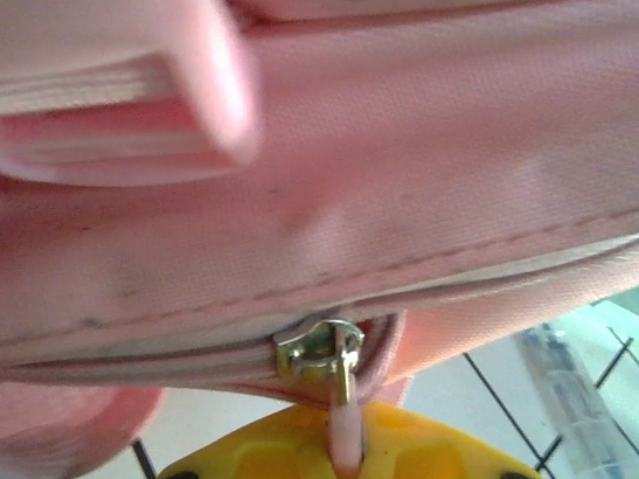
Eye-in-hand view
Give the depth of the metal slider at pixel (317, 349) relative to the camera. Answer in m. 0.070 metres
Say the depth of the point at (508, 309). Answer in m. 0.070 metres
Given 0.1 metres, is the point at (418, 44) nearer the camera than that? yes
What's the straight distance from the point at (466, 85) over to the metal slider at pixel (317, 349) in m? 0.045 metres
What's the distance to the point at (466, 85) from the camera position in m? 0.067 metres
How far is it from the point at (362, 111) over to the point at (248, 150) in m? 0.018 metres
